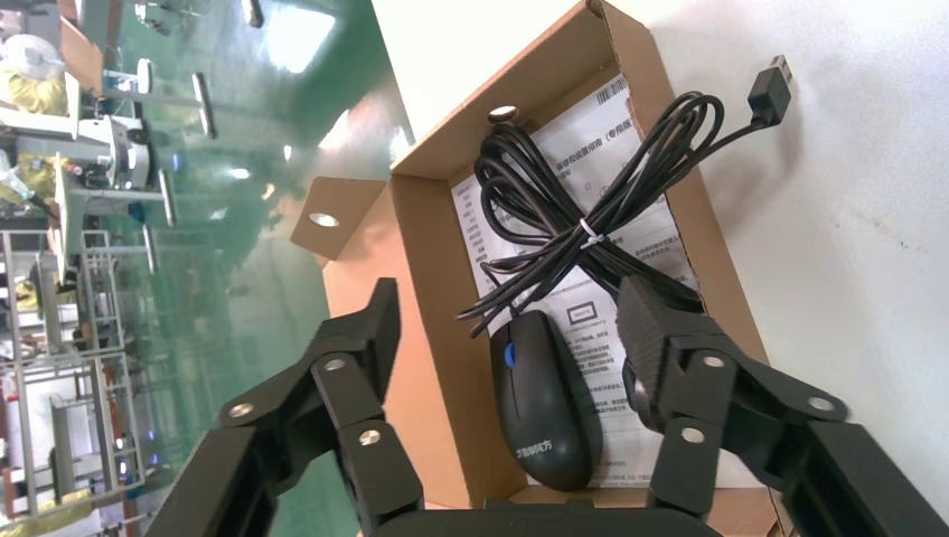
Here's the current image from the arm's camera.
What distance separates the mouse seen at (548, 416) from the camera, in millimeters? 277 mm or so.
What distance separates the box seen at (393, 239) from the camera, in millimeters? 352 mm or so.
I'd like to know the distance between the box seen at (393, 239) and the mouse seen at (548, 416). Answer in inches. roughly 6.5 in
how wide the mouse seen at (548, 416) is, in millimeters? Somewhere near 57 mm.
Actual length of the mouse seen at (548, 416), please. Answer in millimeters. 107 mm.
